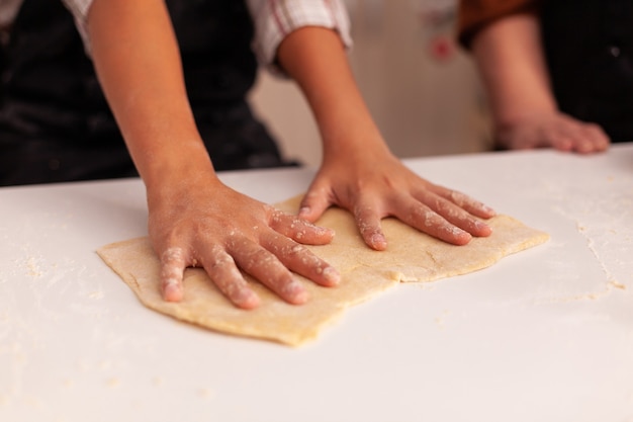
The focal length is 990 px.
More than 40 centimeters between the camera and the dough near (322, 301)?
Yes

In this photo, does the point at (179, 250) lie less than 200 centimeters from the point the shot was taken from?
Yes

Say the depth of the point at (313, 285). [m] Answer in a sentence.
From where the picture was taken, the point at (313, 285) is about 0.818 meters away.

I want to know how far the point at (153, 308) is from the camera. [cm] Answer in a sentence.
Relative to the camera, the point at (153, 308) sits at a depth of 78.9 centimeters.

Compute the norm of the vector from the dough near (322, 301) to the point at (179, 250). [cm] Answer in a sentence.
The 3D distance between the dough near (322, 301) and the point at (179, 250) comes to 13.2 centimeters.

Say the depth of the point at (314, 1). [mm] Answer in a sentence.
The z-distance from the camera to the point at (314, 1) is 1134 millimeters.

